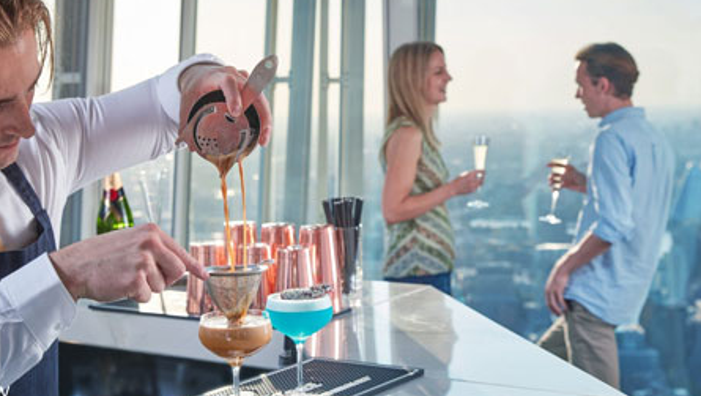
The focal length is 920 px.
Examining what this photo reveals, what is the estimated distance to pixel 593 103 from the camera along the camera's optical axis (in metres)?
3.73

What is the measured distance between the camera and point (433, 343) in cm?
229

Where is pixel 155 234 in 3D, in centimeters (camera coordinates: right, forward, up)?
(-29, 139, -5)

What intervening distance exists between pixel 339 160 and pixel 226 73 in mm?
2986

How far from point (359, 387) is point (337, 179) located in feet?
10.2

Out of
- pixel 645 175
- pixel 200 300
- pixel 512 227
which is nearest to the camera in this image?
pixel 200 300

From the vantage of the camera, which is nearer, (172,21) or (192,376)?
(192,376)

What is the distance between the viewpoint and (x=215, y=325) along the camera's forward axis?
1.60 m

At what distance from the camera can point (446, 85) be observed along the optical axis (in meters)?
4.25

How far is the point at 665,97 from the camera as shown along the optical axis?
13.1 feet

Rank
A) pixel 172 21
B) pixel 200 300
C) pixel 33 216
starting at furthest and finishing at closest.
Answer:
pixel 172 21 > pixel 200 300 > pixel 33 216

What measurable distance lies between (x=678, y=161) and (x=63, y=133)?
2.88m

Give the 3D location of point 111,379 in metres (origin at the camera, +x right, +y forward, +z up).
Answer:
(-0.74, 2.89, -0.56)

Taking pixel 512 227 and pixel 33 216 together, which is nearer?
pixel 33 216

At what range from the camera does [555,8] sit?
419 centimetres

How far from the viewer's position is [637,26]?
159 inches

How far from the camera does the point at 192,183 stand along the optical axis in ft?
17.4

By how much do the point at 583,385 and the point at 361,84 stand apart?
3025mm

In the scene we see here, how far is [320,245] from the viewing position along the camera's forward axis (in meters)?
2.53

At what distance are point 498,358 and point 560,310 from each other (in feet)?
5.25

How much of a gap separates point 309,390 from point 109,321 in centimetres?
116

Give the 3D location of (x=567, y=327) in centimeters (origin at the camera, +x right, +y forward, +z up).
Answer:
(86, 368, -51)

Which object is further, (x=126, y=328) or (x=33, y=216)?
(x=126, y=328)
